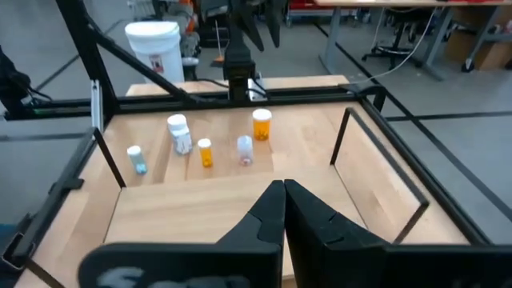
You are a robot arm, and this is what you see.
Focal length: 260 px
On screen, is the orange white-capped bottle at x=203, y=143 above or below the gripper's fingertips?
The orange white-capped bottle at x=203, y=143 appears above the gripper's fingertips in the shot.

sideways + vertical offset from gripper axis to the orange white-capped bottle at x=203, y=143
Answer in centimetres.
Aligning the claw with the orange white-capped bottle at x=203, y=143 in the gripper's frame takes 12.4 cm to the left and 13.0 cm down.

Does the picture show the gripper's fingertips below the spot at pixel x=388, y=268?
No.

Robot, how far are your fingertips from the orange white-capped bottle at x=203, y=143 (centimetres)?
The orange white-capped bottle at x=203, y=143 lies roughly 44.8 cm from the fingertips.

